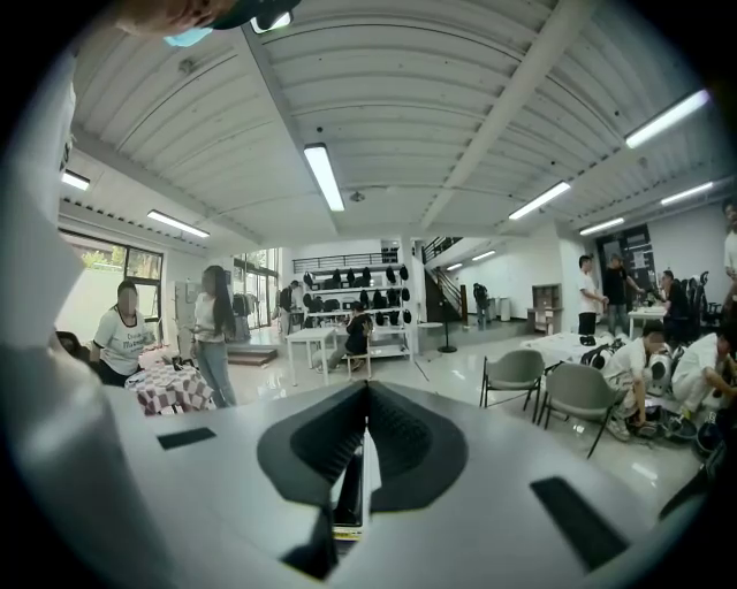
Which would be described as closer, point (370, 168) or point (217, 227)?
point (370, 168)

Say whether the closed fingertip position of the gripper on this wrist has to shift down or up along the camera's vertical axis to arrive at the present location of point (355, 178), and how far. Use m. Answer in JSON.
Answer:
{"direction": "up", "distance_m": 1.706}

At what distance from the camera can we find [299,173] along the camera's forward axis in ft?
6.345

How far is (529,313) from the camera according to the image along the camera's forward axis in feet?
12.166

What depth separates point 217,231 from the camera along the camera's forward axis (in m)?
2.968

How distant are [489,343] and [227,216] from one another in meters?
6.446

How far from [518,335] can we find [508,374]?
13.377 ft

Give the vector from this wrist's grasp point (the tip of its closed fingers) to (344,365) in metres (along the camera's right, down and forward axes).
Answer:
(-0.466, 1.283, 3.000)

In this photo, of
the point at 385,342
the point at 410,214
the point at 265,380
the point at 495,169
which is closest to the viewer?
the point at 495,169

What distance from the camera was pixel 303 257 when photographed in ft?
17.364

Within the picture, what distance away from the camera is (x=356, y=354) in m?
2.626

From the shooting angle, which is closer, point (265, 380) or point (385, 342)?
point (265, 380)

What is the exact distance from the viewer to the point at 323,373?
297.1cm

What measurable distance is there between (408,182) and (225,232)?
3932 millimetres

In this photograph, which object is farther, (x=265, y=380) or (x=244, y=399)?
(x=265, y=380)

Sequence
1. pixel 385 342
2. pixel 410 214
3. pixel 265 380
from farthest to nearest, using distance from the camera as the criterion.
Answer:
1. pixel 385 342
2. pixel 410 214
3. pixel 265 380

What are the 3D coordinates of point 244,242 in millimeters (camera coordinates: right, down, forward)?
(-3149, -1314, 3710)

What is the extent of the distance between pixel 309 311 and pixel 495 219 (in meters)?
4.724

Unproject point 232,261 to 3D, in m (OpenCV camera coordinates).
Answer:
(-4.192, -0.994, 4.414)

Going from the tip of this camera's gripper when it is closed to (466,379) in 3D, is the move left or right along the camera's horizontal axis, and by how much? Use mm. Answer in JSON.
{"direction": "right", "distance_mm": 1435}

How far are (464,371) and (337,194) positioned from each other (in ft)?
10.579

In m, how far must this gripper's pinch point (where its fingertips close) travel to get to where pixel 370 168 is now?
2.580

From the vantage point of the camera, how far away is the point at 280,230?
361.6 cm

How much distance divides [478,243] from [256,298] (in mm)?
7149

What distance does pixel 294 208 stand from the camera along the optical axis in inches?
110.41

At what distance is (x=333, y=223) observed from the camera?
10.606ft

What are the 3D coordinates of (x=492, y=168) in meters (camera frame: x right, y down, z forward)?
(1.724, -1.780, 1.824)
